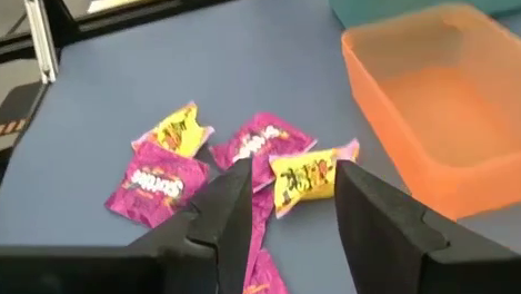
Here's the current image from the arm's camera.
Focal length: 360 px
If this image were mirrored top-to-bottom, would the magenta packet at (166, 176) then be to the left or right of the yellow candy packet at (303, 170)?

left

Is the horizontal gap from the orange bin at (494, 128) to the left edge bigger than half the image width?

yes

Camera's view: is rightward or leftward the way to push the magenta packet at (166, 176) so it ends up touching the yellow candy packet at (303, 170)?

rightward

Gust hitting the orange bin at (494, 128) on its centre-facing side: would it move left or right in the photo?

right

